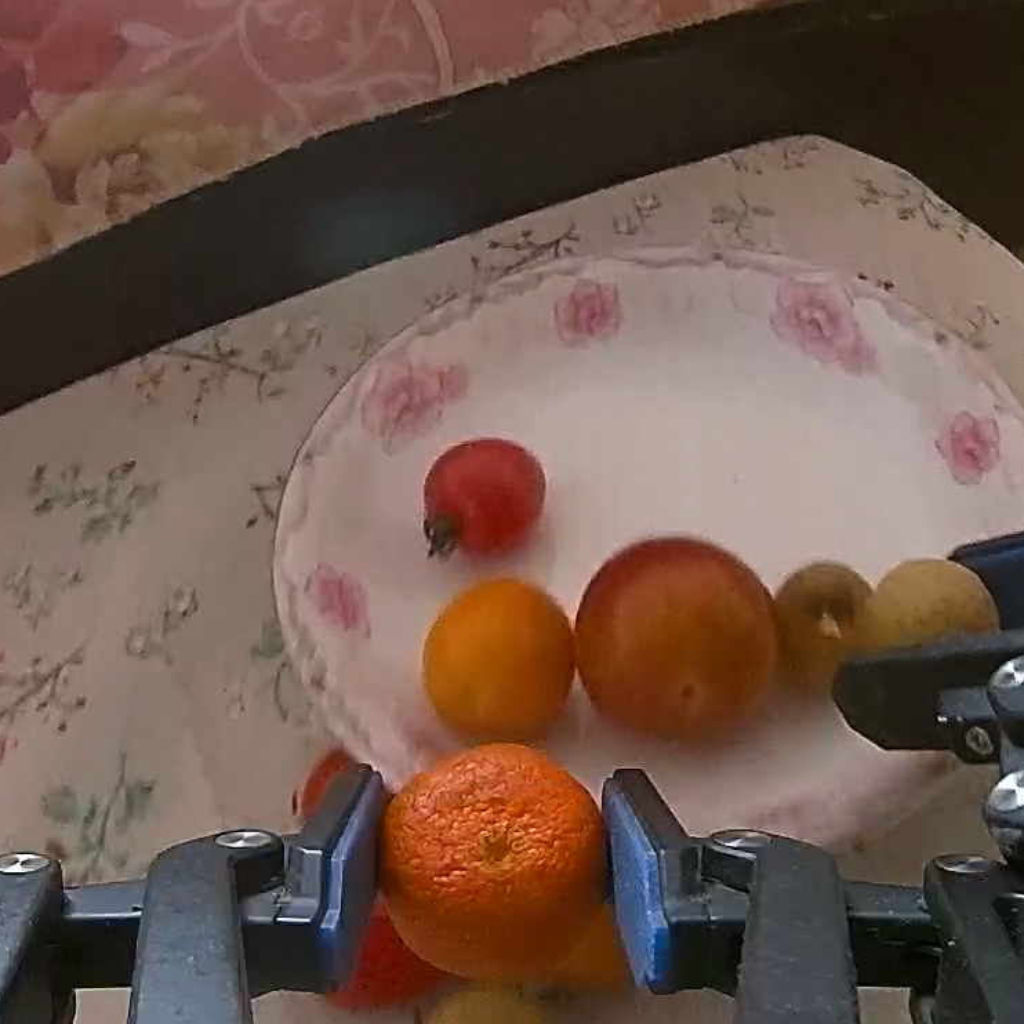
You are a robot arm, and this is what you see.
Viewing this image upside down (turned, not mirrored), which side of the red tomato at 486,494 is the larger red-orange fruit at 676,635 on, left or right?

left

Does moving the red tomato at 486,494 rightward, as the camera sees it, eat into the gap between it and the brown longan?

yes

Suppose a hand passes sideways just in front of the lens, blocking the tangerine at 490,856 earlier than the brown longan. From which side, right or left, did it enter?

left

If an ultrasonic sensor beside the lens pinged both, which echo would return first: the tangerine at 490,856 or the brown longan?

the tangerine

